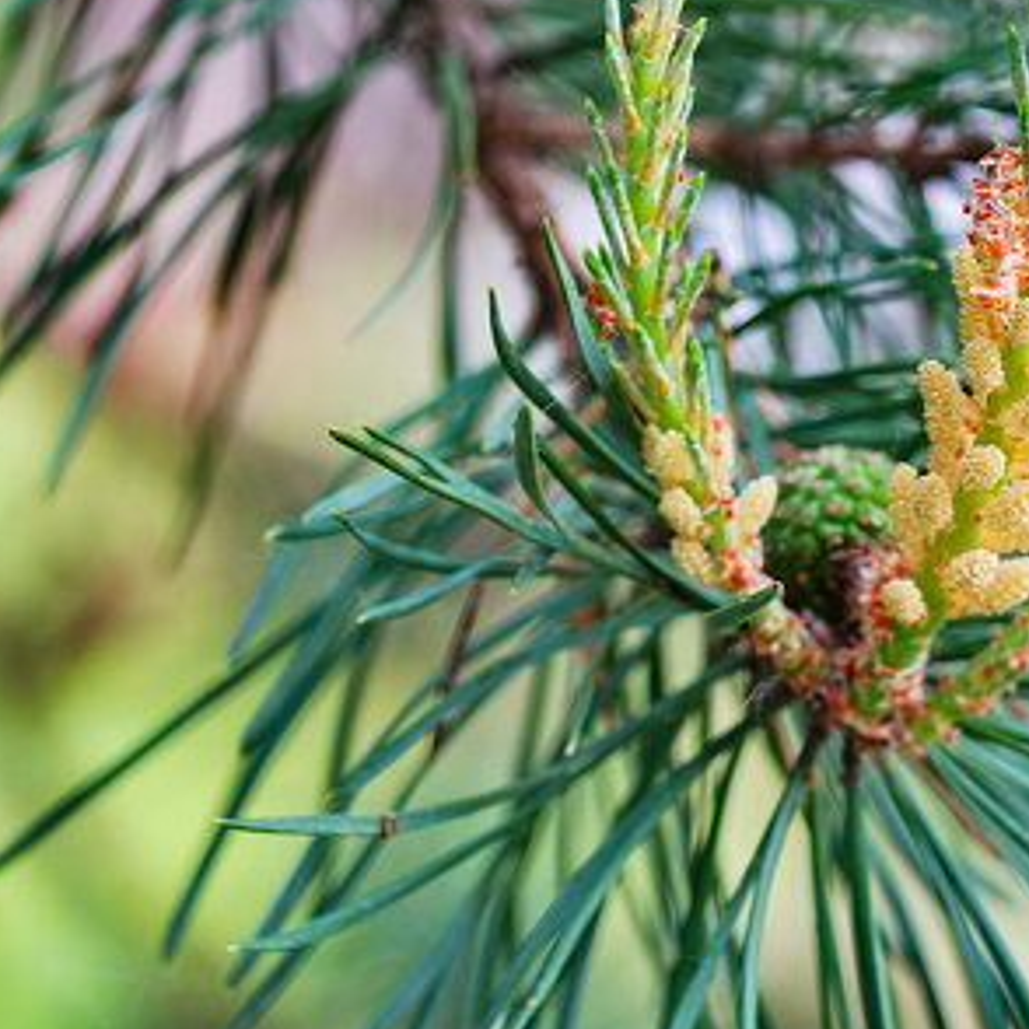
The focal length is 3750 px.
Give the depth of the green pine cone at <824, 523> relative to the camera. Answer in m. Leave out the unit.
0.272
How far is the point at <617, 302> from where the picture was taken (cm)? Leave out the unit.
24.9
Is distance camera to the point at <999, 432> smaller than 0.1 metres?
nope
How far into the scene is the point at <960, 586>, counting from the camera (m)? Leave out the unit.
0.255
